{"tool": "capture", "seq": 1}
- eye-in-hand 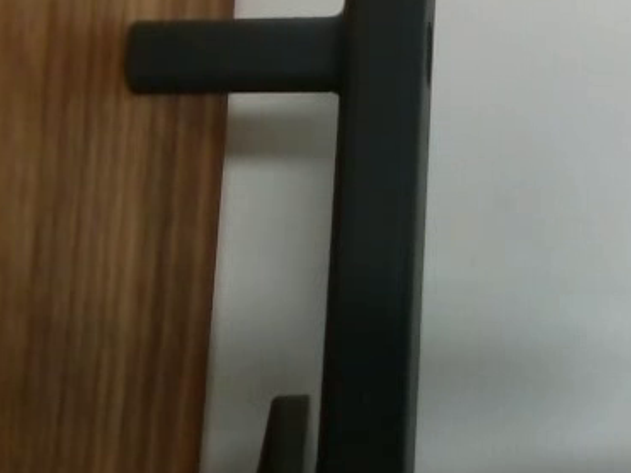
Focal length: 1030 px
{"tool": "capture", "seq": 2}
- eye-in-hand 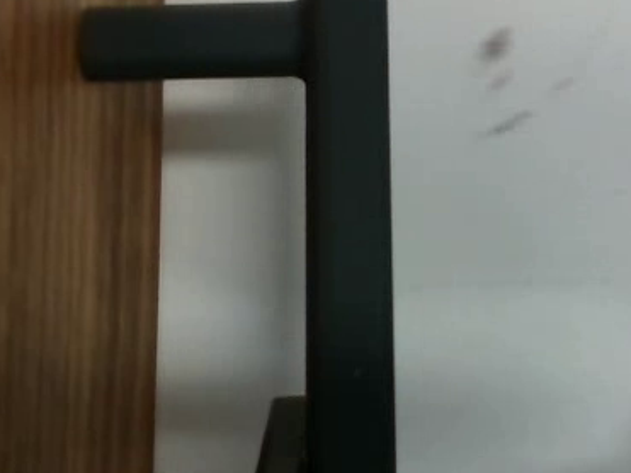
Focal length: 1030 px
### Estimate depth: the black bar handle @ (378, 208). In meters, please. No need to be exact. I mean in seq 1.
around 0.17 meters

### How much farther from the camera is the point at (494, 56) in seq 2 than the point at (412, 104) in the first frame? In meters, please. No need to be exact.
0.07 meters

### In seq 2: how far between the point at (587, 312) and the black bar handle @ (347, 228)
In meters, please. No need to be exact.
around 0.08 meters

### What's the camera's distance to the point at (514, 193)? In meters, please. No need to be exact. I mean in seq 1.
around 0.23 meters

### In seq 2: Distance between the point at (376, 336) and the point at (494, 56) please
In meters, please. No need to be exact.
around 0.10 meters

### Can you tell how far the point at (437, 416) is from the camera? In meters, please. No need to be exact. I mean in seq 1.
around 0.22 meters

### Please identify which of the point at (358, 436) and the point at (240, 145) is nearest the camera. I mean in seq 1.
the point at (358, 436)

